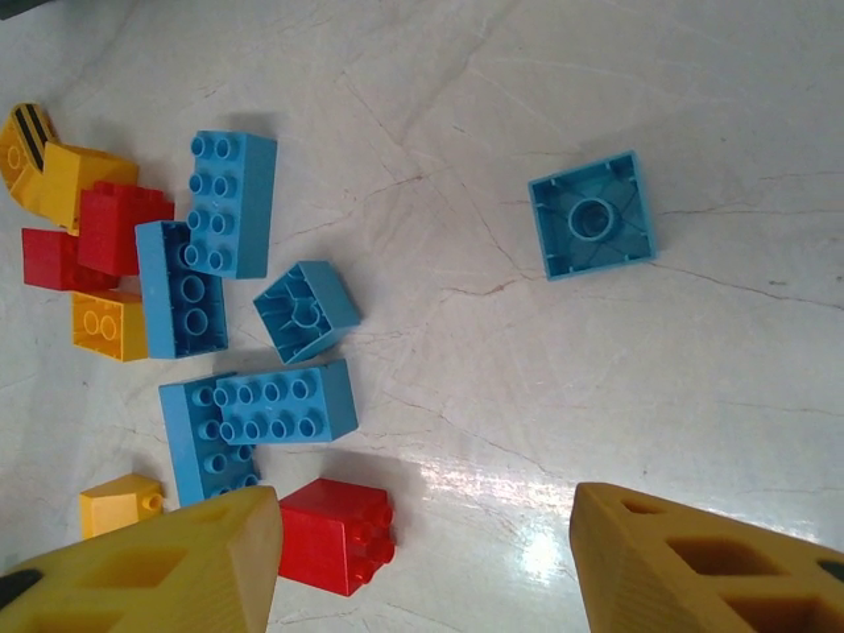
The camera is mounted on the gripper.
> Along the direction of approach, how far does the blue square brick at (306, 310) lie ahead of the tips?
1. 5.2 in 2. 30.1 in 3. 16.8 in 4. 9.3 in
1
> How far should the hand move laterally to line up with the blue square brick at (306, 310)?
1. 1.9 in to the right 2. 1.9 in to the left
2
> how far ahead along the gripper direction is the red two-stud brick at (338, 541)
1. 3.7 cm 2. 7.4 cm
2
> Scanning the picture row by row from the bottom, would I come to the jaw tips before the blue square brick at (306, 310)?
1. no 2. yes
2
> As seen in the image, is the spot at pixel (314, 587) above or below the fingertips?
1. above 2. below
2
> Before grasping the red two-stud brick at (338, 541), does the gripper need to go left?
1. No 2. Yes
2
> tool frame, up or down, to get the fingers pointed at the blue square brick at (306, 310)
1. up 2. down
2
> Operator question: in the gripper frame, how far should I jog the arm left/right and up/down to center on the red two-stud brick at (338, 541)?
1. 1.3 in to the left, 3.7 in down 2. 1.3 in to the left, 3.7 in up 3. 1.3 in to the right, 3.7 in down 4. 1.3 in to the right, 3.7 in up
1
